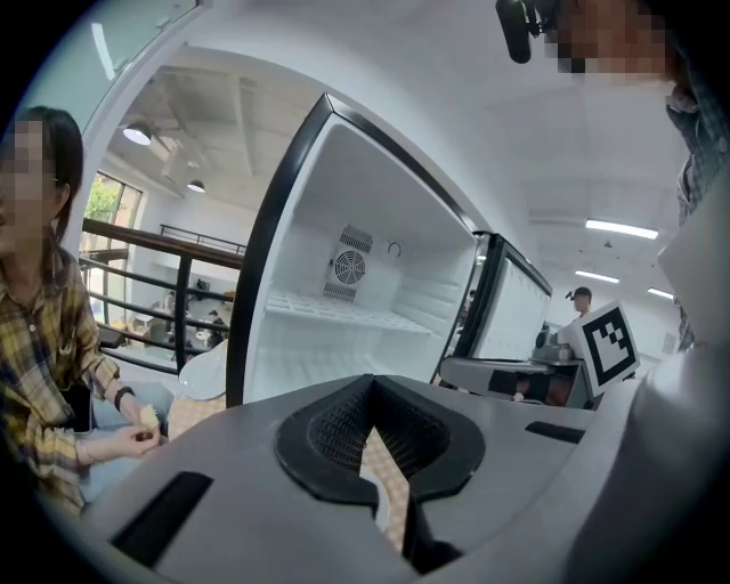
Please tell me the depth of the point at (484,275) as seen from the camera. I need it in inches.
The point at (484,275) sits about 13 in away.
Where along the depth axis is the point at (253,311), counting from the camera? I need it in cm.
Roughly 15 cm.
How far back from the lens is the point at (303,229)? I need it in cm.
Maybe 35 cm.
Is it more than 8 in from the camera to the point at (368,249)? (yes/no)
Yes.
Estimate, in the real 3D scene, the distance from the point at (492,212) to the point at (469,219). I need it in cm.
It comes to 220 cm.
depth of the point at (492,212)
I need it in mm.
1821 mm or so.
